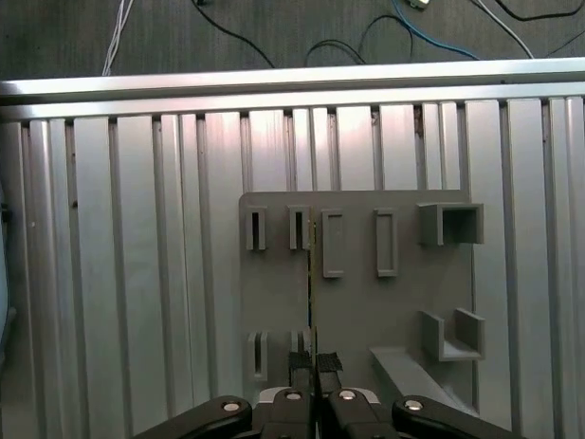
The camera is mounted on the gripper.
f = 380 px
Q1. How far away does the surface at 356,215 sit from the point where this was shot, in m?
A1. 0.335 meters.

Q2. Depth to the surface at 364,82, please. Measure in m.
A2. 0.343 meters, roughly.

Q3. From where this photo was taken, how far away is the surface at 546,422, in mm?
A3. Somewhere near 341 millimeters.

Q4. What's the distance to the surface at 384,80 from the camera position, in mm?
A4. 342 millimeters or so.

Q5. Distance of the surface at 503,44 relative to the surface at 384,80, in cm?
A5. About 114.0 centimeters apart.

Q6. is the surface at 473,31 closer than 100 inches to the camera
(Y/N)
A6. Y

